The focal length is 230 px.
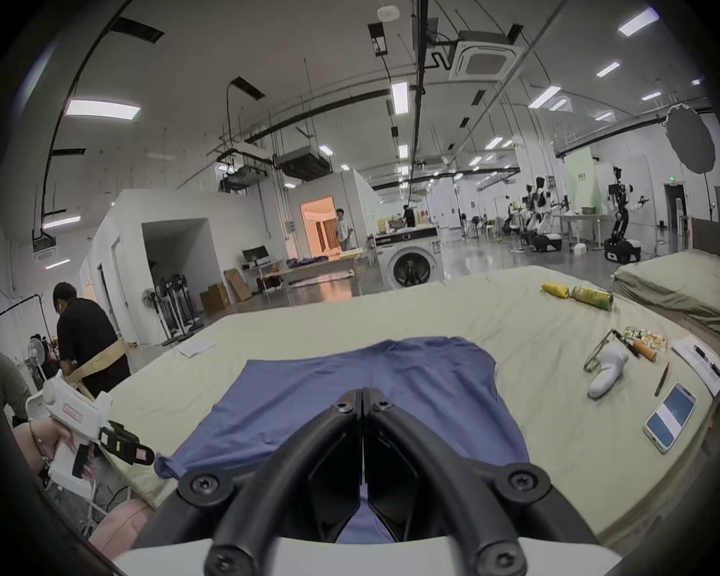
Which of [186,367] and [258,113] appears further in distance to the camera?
[258,113]

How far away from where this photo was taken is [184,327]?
3.382m

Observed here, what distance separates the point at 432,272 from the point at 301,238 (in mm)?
5992

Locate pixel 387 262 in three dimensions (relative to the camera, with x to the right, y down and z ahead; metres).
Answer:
(0.256, -0.235, 2.082)

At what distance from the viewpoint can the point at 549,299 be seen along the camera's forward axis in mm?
591

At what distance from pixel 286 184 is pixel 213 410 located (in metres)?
7.639

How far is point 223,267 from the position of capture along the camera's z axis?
5.117 metres

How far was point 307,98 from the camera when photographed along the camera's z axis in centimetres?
481.7

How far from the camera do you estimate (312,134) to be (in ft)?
23.091

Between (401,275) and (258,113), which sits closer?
(401,275)

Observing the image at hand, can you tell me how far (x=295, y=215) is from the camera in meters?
7.062

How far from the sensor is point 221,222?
5.159 meters

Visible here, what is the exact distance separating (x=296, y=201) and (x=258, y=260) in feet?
8.003

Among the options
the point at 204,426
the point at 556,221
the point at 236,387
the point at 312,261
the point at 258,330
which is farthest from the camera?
the point at 556,221

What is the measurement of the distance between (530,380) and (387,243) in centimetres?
181.4

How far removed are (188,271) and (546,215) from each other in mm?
8855

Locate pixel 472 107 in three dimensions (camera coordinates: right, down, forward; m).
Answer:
(4.178, -6.849, 6.017)

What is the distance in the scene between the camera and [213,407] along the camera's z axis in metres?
0.438

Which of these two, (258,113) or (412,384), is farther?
(258,113)

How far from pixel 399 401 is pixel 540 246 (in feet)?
16.001

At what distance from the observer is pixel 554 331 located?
43.0 cm

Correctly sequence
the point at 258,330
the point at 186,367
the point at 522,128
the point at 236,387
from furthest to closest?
the point at 522,128 → the point at 258,330 → the point at 186,367 → the point at 236,387

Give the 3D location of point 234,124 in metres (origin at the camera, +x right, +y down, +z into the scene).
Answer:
(-3.748, -4.877, 4.892)
